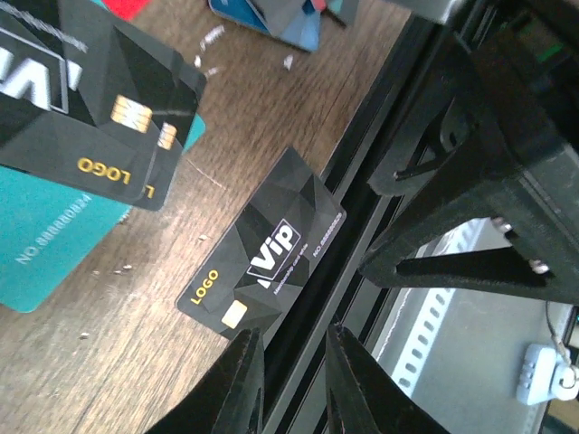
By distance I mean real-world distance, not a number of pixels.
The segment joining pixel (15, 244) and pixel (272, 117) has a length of 10.3 cm.
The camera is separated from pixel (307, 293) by 18.5 cm.
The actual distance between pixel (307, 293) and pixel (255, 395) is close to 10.5 cm.
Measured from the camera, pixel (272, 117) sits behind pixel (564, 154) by 7.9 cm.
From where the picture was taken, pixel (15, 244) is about 10.2 cm away.
